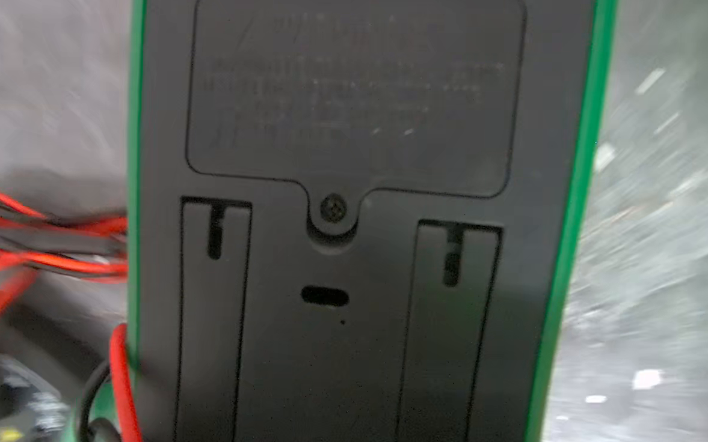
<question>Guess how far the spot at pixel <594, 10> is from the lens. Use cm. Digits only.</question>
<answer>7</answer>
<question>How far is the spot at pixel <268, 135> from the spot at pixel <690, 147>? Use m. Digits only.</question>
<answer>0.15</answer>
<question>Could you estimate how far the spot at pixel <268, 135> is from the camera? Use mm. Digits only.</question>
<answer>71</answer>
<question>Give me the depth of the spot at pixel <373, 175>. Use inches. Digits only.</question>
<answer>3</answer>
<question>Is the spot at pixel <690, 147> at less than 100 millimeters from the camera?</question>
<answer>nope</answer>
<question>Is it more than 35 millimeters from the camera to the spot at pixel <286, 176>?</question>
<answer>yep</answer>
